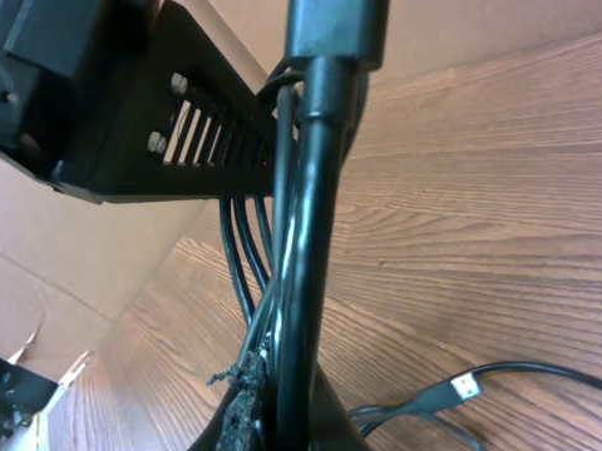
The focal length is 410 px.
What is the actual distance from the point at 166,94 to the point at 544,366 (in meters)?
0.28

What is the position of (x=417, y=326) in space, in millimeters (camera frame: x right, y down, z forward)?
(101, 88, 355)

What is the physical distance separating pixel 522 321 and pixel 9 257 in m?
0.82

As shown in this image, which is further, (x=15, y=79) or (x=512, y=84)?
(x=512, y=84)

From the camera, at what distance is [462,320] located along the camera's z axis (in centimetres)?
33.1

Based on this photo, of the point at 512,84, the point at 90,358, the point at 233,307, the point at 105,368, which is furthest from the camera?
the point at 90,358

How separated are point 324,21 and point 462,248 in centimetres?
34.5

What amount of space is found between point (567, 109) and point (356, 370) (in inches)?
12.58

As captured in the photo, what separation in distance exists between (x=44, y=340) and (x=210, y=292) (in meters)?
0.40

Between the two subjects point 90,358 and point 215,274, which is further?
point 90,358

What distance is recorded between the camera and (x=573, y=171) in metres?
0.35

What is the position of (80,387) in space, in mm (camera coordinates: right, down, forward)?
(-414, 306, 752)

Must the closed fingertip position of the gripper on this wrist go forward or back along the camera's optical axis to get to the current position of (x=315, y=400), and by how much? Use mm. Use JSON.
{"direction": "back", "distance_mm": 26}

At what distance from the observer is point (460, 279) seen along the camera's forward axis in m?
0.35

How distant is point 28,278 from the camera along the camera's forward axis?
0.75 metres

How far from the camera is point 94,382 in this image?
2.369 feet

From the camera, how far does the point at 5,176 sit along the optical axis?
71.5cm

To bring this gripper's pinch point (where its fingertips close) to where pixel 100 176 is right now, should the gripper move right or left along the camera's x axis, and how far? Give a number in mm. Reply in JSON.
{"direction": "left", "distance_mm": 57}

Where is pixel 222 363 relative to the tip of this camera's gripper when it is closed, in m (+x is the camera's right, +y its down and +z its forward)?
(-0.096, 0.139, 0.413)

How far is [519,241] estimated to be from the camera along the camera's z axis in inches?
13.36

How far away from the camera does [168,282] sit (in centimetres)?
78.3

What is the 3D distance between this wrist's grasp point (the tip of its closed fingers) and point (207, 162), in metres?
0.08

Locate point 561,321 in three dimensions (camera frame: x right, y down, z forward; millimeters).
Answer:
(179, 66, 282)

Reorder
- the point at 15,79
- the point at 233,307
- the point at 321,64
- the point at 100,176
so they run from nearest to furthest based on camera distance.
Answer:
the point at 321,64, the point at 15,79, the point at 100,176, the point at 233,307

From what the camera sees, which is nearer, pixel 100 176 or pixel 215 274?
pixel 100 176

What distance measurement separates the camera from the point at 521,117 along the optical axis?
0.43m

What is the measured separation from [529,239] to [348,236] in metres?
0.21
